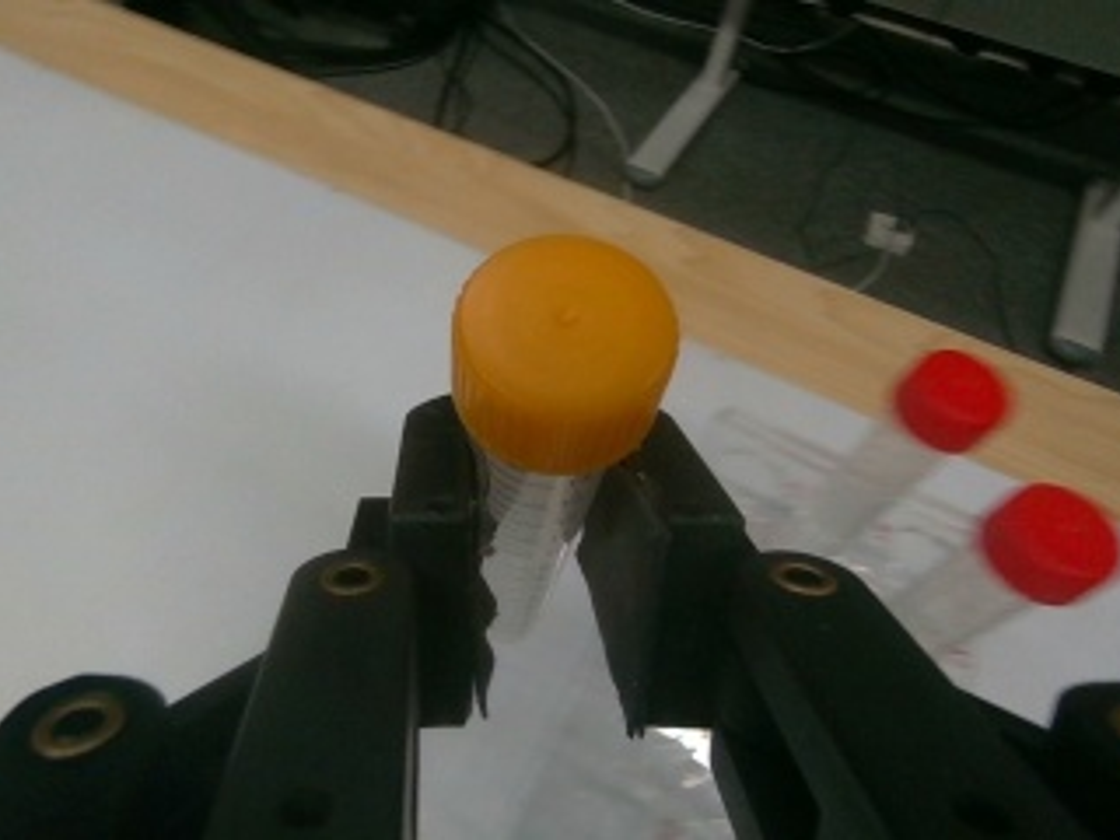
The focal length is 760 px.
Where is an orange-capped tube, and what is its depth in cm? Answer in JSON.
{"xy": [565, 313], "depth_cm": 5.6}
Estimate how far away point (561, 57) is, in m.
1.626
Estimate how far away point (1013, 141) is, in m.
1.521
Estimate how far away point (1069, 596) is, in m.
0.138
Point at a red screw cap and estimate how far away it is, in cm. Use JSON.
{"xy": [1055, 547], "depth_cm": 13.6}
